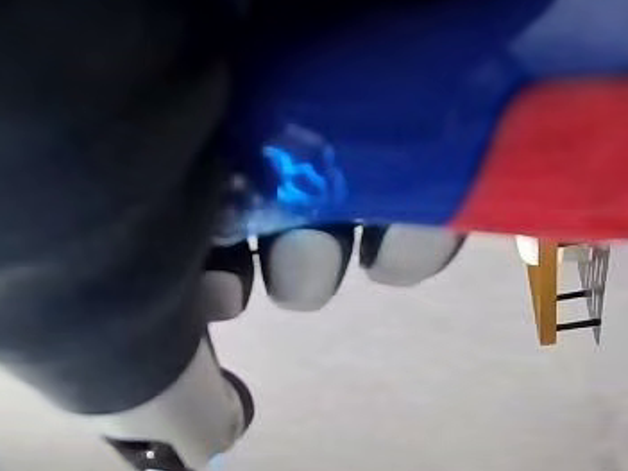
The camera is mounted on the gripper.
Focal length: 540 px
Measured from the camera, the surface at (126, 357) is 3.1 in away.
The range from the camera to the surface at (263, 102) is 3.0 in.
For the surface at (229, 414) versus the surface at (580, 79), closer to the camera is the surface at (580, 79).
The distance between the lens and the surface at (144, 38) is 2.1 in.
